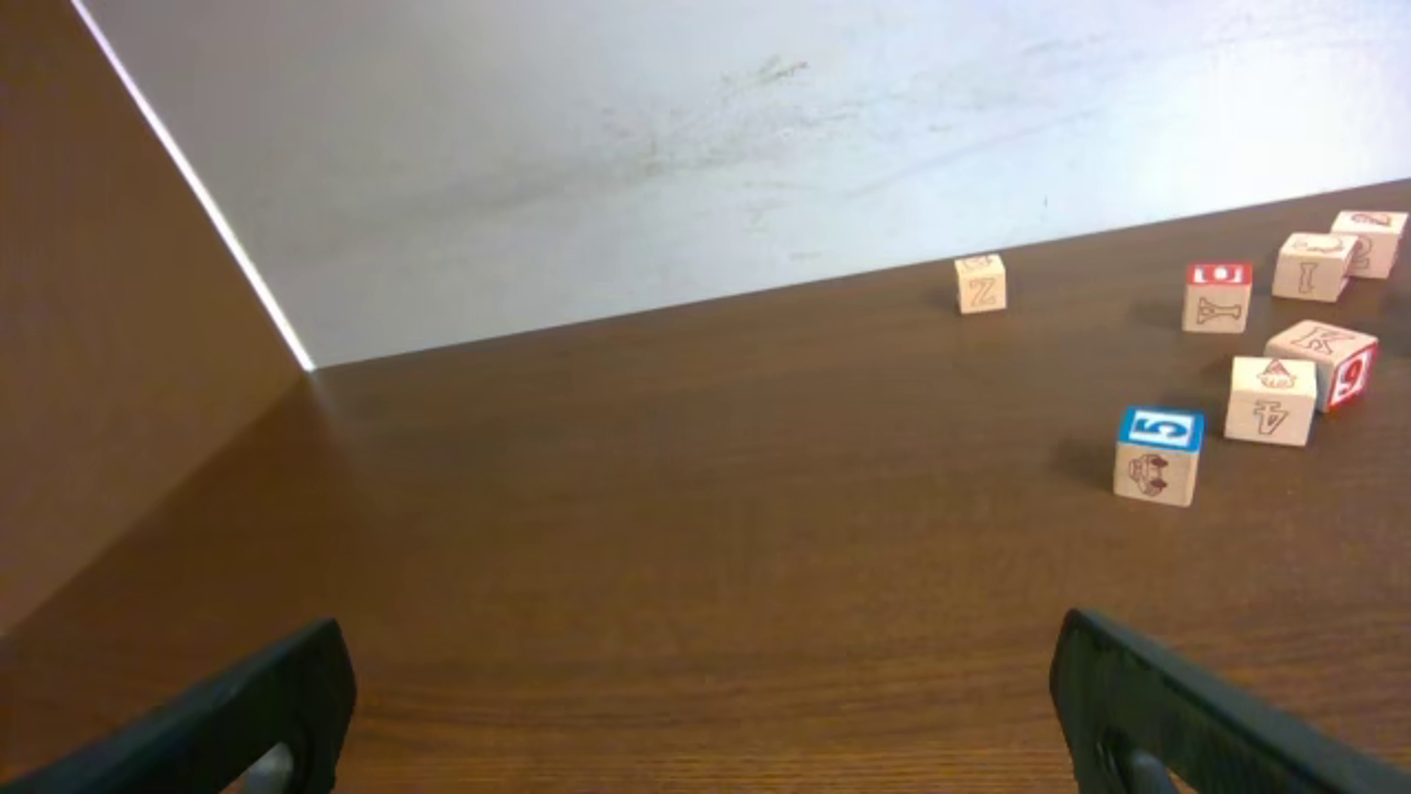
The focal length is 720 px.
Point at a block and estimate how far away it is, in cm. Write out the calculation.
Position in the image: (1158, 440)
Endpoints: (1150, 499), (1165, 410)
Apparent size = sqrt((1165 - 1150)**2 + (499 - 410)**2) = 90 px
Real size ~ 4.0 cm
Depth = focal length * real size / apparent size = 720 * 4.0 / 90 = 32.0 cm
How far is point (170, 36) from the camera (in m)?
0.567
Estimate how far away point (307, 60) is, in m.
0.565
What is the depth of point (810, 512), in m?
0.362
